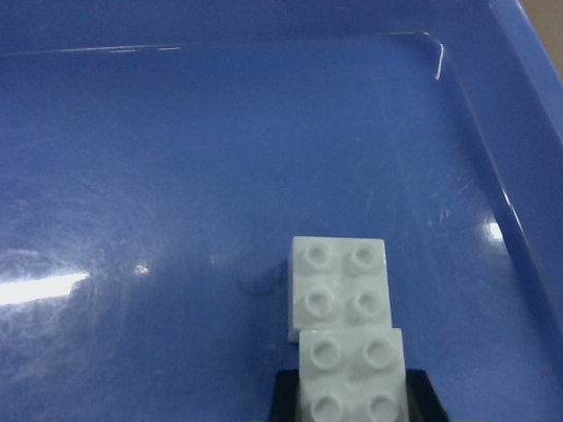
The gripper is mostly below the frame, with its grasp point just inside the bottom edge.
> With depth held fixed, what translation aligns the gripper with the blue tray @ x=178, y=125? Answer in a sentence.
It needs 6.9 cm to the left and 9.6 cm up.
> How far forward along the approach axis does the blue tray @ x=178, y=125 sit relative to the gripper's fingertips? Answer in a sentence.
That'd be 5.0 cm.
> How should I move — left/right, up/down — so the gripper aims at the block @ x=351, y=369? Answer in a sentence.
Shift it 0.1 cm to the left and 1.8 cm up.
